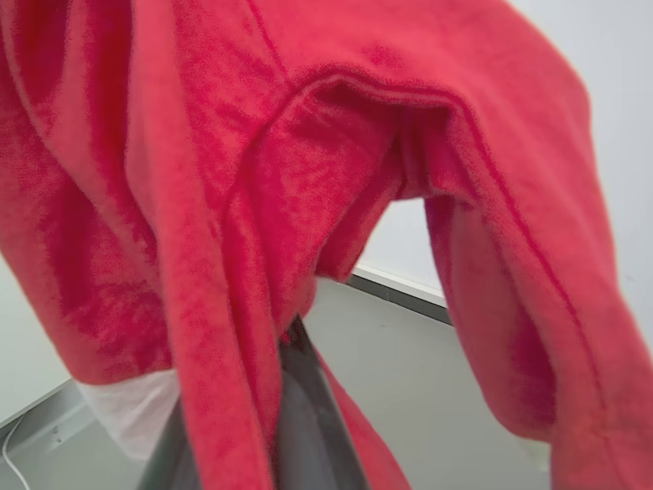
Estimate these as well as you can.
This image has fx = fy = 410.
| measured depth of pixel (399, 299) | 32.9 in |
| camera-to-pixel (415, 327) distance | 30.8 in |
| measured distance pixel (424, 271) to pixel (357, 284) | 6.4 in |
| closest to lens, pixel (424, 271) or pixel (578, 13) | pixel (578, 13) |
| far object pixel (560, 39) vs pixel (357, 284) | pixel (357, 284) |
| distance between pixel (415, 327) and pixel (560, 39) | 19.6 in |
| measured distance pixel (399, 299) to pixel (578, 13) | 21.0 in |
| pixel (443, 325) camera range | 30.6 in |
